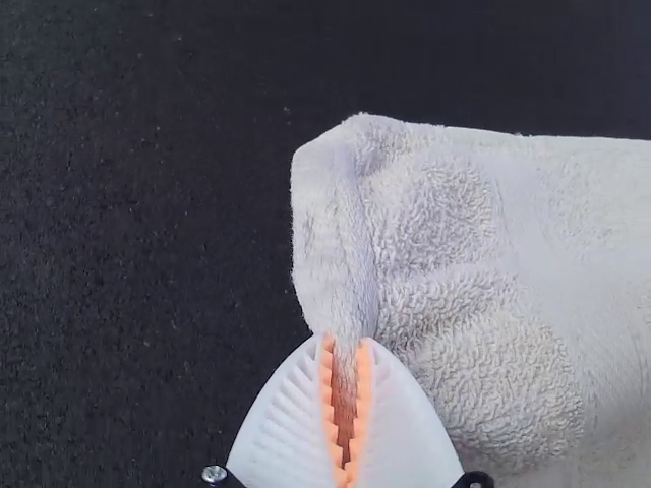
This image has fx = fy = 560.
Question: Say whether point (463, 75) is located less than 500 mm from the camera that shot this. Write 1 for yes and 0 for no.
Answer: 1

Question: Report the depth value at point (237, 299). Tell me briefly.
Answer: The depth is 164 mm.

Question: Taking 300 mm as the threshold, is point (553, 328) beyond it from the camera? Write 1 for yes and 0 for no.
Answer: 0

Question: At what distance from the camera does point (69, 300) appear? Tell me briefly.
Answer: Around 154 mm.

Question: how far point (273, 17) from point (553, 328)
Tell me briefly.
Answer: Best guess: 151 mm.

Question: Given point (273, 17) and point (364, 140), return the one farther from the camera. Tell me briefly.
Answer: Point (273, 17).

